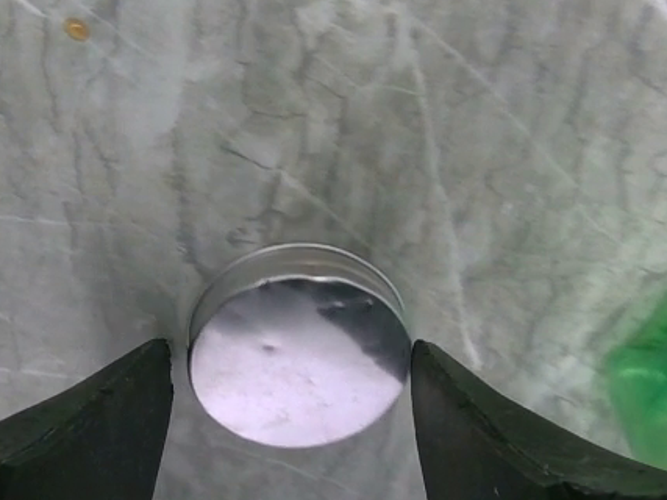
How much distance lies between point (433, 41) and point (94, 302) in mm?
94

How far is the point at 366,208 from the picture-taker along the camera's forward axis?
5.40 inches

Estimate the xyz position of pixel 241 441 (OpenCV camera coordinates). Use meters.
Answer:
(-0.026, 0.053, 0.167)

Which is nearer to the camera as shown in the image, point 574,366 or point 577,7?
point 577,7

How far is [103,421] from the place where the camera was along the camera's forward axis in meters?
0.099

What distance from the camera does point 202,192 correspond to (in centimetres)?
13.1

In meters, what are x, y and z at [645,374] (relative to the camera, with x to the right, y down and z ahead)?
(0.084, 0.033, 0.166)

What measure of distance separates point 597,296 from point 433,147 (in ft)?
0.203

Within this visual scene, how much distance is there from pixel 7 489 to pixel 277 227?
80mm

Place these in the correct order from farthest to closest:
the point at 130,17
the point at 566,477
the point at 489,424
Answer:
the point at 130,17
the point at 489,424
the point at 566,477

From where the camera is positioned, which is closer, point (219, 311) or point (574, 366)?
point (219, 311)

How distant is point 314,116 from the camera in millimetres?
126

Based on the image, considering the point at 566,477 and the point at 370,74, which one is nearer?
the point at 566,477

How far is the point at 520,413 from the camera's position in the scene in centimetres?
9.8

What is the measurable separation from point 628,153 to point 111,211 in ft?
0.373

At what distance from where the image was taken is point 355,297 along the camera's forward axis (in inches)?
5.25

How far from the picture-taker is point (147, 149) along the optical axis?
12.5cm

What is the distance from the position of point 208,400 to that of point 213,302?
0.026 meters

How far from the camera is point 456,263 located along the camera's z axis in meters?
0.147

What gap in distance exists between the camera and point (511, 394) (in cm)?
17.0

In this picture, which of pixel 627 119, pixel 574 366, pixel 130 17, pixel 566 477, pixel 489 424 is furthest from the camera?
pixel 574 366

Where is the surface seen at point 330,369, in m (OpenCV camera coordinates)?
(-0.001, 0.028, 0.143)

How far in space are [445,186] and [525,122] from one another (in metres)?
0.021
